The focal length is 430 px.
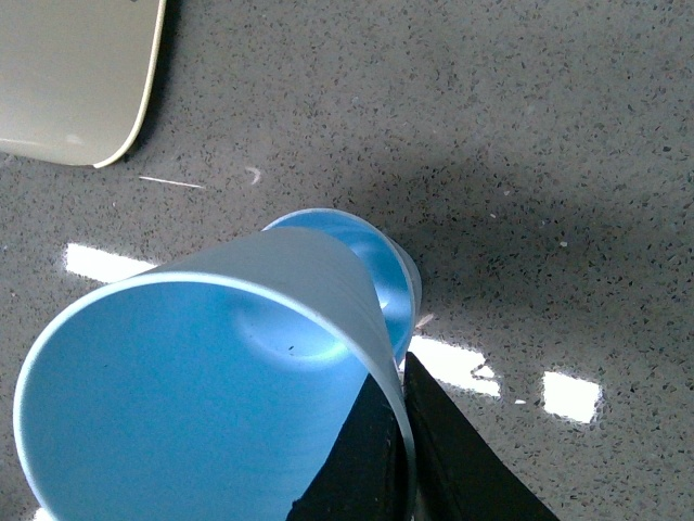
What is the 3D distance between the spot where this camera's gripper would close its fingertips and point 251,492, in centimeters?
5.4

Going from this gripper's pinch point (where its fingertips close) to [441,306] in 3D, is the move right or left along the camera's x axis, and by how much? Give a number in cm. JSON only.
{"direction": "right", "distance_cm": 4.3}

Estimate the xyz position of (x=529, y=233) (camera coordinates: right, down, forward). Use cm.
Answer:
(9.2, -1.6, 21.8)

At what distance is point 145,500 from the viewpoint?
10.0 cm

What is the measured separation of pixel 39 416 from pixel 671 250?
0.24m

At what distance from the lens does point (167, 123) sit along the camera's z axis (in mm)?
294

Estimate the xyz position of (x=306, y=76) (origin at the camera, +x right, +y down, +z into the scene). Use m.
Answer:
(-0.025, -0.113, 0.258)

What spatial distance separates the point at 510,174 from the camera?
22.0 cm

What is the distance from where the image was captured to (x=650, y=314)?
201mm

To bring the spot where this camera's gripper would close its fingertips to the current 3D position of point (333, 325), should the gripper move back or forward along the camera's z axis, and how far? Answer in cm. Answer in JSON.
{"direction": "back", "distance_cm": 2.7}

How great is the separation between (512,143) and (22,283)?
379 millimetres

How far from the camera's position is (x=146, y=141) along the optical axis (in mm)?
300

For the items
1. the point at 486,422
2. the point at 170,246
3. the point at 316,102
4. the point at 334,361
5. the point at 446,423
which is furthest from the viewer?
the point at 170,246

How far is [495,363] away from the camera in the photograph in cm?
22.6

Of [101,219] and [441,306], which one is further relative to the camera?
[101,219]

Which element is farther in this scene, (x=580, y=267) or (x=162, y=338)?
(x=580, y=267)

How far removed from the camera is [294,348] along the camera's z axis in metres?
0.17

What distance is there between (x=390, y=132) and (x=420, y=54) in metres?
0.04

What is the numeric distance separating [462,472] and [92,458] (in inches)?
3.20

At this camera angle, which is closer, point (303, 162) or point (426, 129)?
point (426, 129)

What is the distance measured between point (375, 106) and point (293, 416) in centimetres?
17.4

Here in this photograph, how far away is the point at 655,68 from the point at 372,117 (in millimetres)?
137

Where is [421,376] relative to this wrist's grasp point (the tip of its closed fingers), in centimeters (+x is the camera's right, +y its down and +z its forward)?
(0.7, 0.0, -1.2)

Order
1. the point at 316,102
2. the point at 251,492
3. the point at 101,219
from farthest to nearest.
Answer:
the point at 101,219 → the point at 316,102 → the point at 251,492

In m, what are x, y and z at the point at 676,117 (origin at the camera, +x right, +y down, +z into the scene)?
(0.150, -0.068, 0.195)

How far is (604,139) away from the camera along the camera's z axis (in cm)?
20.5

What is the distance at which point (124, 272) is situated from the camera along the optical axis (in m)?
0.31
